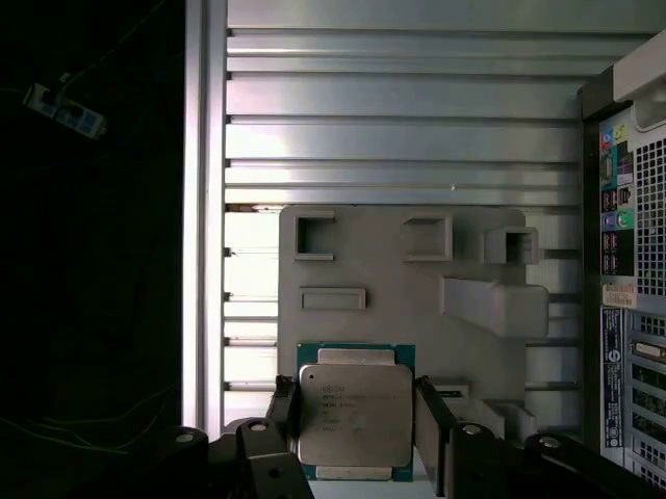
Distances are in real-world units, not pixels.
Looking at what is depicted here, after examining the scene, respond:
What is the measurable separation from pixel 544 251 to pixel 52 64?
142.8 cm

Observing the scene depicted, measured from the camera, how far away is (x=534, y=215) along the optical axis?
1.207 feet

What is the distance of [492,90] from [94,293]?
1199 millimetres

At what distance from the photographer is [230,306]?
367 mm

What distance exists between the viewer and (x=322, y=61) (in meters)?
0.370

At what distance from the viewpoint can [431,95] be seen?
36.9 cm

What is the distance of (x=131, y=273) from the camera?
1193 millimetres

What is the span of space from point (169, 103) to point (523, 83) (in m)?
1.099

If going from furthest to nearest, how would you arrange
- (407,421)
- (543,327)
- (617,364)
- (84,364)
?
1. (84,364)
2. (617,364)
3. (543,327)
4. (407,421)

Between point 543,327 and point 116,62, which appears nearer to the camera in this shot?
point 543,327

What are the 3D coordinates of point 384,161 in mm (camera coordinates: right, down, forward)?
(48, -85, 368)

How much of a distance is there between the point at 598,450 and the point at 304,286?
0.955ft

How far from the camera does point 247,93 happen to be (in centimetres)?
36.9

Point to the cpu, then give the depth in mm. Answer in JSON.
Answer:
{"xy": [352, 412], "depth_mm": 150}

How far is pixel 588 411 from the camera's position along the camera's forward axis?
350 millimetres

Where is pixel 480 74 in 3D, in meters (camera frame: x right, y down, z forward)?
(0.135, -0.165, 0.369)

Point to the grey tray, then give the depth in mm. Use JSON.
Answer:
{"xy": [395, 281], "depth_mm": 359}

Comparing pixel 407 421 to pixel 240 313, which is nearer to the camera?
pixel 407 421

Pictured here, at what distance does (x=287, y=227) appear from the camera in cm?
35.8
